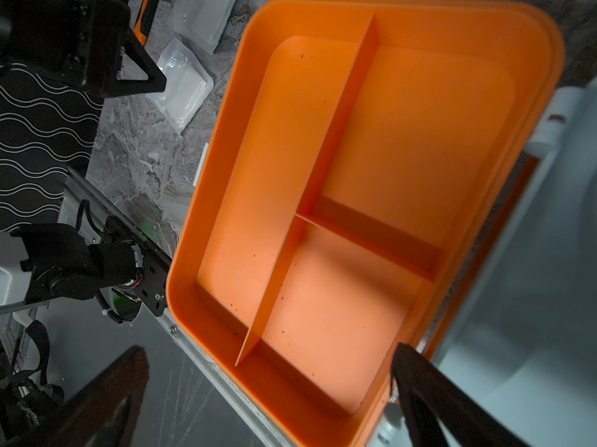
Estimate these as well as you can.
1. The spot at x=134, y=38 — depth (millimetres)?
229
2. Q: distance between the spot at x=252, y=324 and the spot at x=95, y=396 (millimetres)?
100
3. What distance separates the spot at x=57, y=149 from the camera (millimetres)?
471
4. Is the spot at x=207, y=362 in excess of 700 mm from the lens?
No
5. Which is farther from the spot the photo was taken from, the spot at x=263, y=144 or the spot at x=534, y=132?
spot at x=263, y=144
6. The spot at x=252, y=324 — depth (millimetres)?
160
7. Distance of the spot at x=95, y=396 from the lens (millimetres)?
65
8. Next, the distance between the spot at x=207, y=362 and the spot at x=134, y=38. (Unit: millimetres)
366
